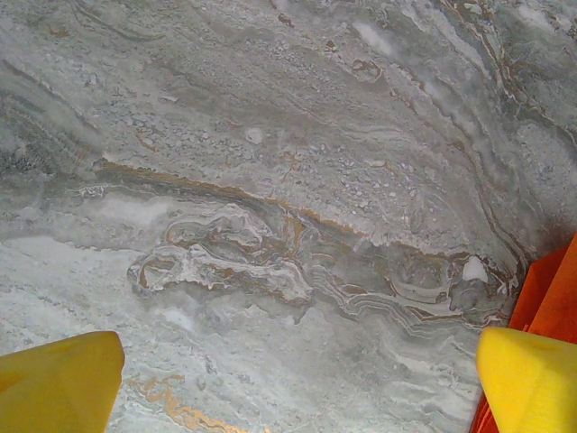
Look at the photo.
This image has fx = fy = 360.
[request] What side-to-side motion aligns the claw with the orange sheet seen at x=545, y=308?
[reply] 173 mm right.
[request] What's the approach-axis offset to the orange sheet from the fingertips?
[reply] 125 mm.
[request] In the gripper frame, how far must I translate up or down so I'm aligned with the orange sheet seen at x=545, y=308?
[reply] 91 mm down.
